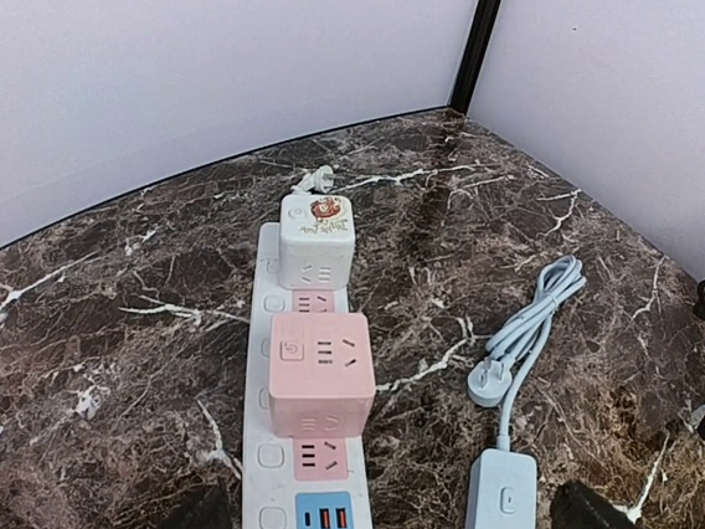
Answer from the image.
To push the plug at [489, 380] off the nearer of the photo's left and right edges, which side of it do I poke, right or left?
Left
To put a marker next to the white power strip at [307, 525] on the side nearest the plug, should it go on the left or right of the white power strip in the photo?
Right
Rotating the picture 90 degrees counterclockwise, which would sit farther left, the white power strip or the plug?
The plug
